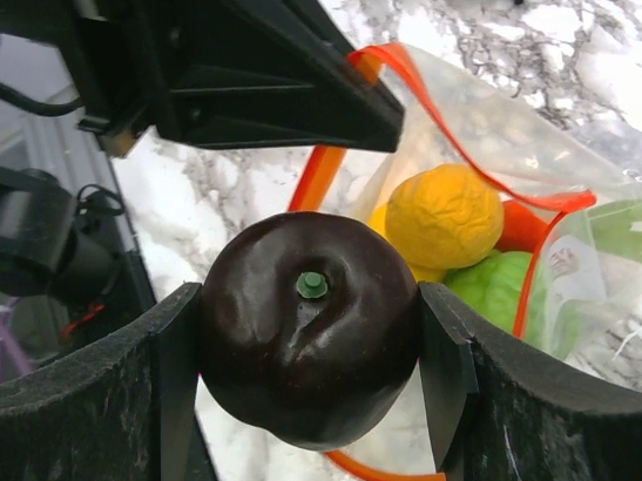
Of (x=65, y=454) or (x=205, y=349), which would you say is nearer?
(x=65, y=454)

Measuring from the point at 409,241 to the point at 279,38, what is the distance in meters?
0.146

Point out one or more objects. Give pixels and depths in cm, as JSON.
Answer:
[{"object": "bag", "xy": [522, 139], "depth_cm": 41.9}, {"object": "dark plum", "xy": [305, 350], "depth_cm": 11.8}]

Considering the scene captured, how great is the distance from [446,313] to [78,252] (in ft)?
1.332

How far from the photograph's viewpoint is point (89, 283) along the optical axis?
46.2 centimetres

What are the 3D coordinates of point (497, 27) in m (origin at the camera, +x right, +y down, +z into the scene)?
(0.172, -0.207, 0.483)

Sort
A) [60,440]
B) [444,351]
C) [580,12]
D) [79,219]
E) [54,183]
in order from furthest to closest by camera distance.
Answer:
[79,219] → [580,12] → [54,183] → [444,351] → [60,440]

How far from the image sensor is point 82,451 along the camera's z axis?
7.3 centimetres

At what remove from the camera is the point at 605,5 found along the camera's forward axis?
0.456m

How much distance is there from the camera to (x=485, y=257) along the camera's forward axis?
0.273 metres

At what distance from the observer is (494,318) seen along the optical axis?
25.2cm

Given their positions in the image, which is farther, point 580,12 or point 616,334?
point 580,12

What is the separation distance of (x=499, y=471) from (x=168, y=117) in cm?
14.8

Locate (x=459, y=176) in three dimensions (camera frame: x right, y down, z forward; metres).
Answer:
(0.073, -0.034, 0.265)

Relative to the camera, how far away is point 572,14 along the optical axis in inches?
18.24

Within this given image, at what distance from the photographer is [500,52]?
1.540 ft

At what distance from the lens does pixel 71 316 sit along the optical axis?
1.596 feet

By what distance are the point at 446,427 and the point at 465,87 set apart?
1.345 ft
